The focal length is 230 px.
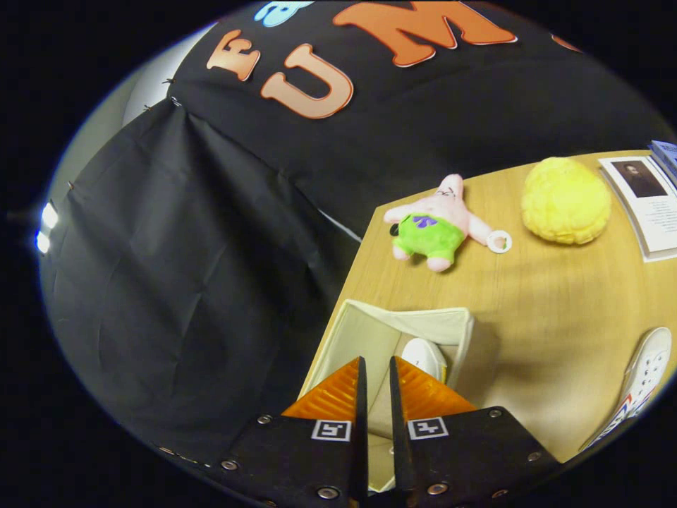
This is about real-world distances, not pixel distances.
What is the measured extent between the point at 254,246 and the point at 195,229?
27.3 centimetres

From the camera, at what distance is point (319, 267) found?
1114 mm

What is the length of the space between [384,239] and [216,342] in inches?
31.04

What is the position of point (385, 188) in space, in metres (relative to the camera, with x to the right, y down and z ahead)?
(0.178, -0.302, 0.871)

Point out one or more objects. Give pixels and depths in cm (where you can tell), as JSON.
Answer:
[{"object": "wooden table", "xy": [552, 310], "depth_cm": 23.0}, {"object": "yellow fluffy ball", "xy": [566, 202], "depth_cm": 20.7}, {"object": "cream fabric storage box", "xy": [460, 331]}, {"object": "small white ring", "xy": [499, 242]}, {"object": "leaflet", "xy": [653, 204]}]

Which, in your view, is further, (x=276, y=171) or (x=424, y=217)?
(x=276, y=171)

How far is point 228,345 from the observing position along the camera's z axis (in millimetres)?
803

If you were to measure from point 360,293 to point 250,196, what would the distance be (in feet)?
2.259

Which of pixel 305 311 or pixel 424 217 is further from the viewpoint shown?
pixel 305 311

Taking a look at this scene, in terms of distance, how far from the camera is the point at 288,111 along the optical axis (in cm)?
68.6

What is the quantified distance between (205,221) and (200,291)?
0.317m

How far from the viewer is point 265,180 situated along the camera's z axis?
958 mm

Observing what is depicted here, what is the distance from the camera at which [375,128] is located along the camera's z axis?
63.9cm

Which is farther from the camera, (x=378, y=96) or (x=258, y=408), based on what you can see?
(x=258, y=408)

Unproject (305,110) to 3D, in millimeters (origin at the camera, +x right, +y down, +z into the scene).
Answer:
(-143, -582, 668)

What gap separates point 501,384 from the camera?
22.8cm

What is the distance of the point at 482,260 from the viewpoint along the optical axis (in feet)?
1.305

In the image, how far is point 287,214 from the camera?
100.7cm
